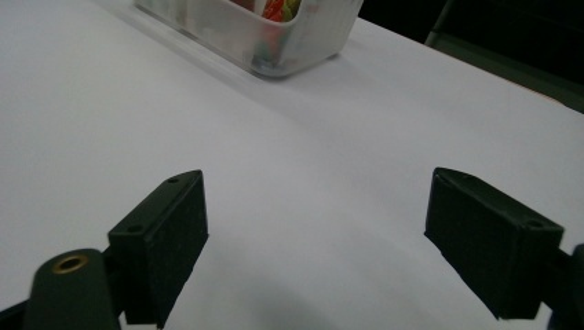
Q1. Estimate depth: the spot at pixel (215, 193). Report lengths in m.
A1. 0.162 m

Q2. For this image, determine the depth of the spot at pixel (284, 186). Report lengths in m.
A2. 0.176 m

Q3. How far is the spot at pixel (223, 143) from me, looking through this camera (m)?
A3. 0.192 m

